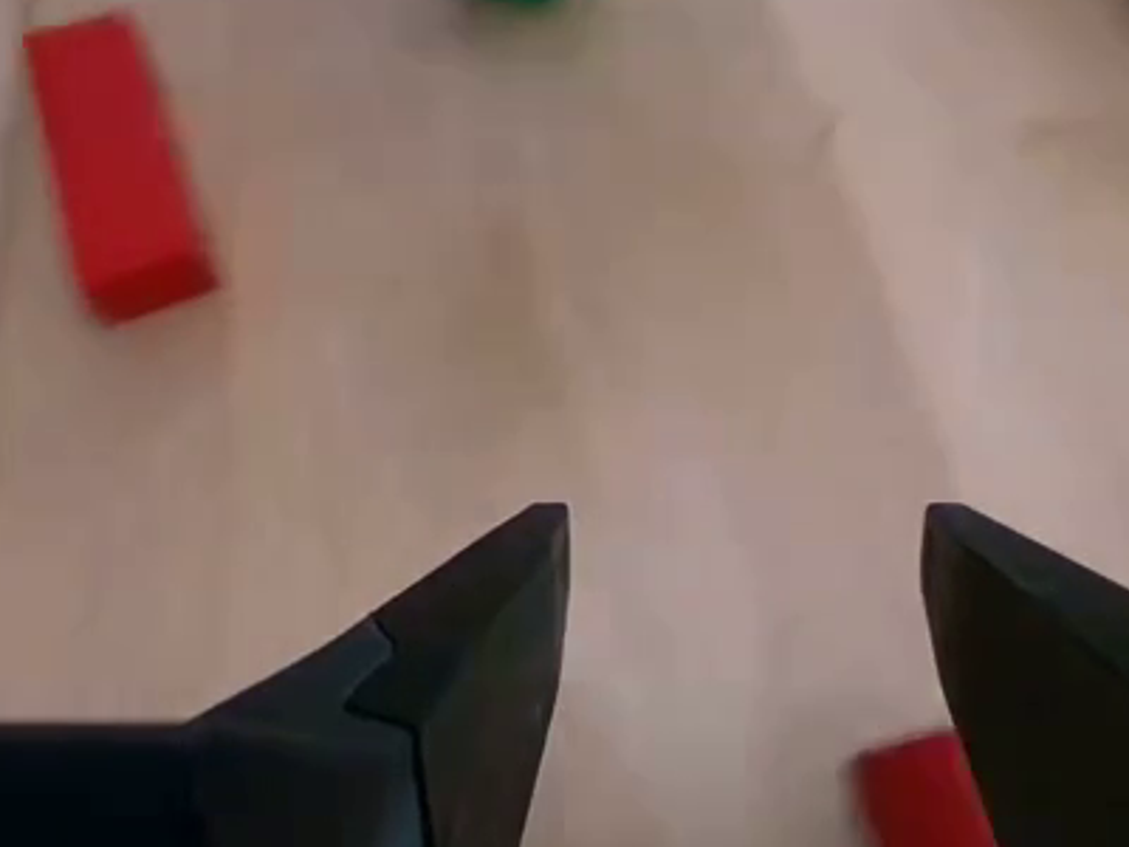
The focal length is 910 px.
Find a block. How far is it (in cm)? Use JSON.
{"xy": [142, 266], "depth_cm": 17.8}
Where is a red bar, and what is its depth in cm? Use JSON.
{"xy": [915, 783], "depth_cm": 14.2}
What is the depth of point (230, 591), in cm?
16.4
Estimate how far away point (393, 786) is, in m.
0.056
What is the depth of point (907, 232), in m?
0.211
